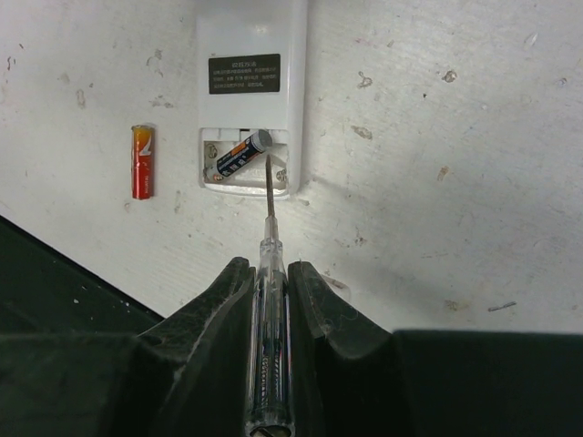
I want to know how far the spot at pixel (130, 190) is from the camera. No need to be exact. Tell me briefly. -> About 24 cm.
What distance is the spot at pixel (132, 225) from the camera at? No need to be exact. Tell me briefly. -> Estimated at 25 cm.
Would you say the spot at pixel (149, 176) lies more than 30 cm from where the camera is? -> no
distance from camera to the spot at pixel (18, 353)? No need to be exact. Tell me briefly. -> Depth: 3 cm.
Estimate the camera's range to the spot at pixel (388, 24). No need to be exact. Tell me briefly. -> Estimated at 18 cm.
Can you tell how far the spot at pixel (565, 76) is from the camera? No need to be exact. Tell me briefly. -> The spot at pixel (565, 76) sits about 16 cm away.
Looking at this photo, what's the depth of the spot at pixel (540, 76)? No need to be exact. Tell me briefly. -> I'd say 17 cm.
